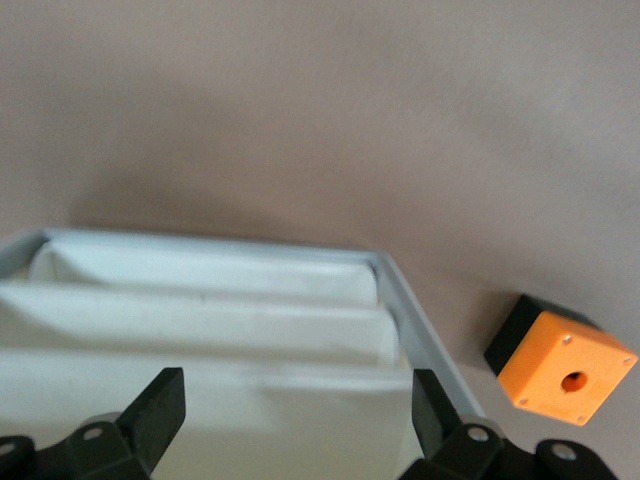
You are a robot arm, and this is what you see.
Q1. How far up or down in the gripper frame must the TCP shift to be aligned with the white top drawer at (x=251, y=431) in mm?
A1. 30 millimeters down.

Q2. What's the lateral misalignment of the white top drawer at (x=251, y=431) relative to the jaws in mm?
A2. 24 millimeters left.

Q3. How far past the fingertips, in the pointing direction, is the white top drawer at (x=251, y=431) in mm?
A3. 19 millimeters.

